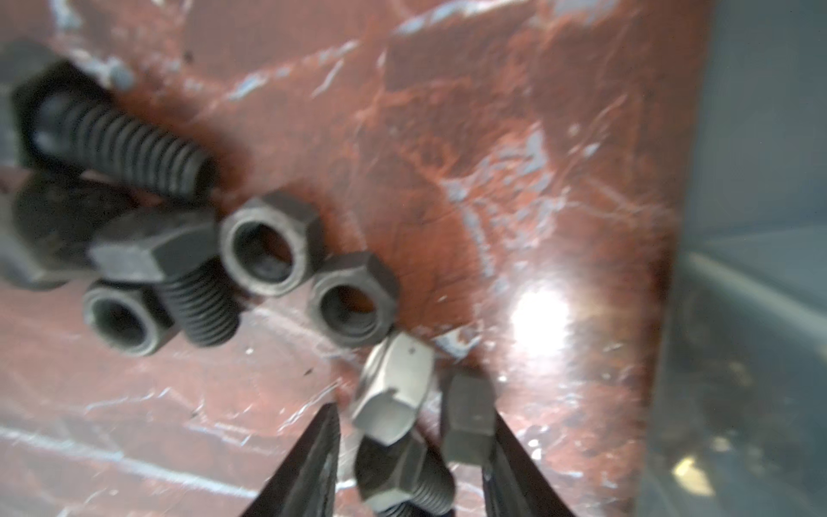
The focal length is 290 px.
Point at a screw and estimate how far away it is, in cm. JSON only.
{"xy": [82, 132], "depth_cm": 5.6}
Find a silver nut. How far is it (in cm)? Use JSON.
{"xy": [394, 383], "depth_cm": 6.5}
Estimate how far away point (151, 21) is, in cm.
6.1
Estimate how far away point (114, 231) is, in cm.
6.0
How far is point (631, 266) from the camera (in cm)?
7.2
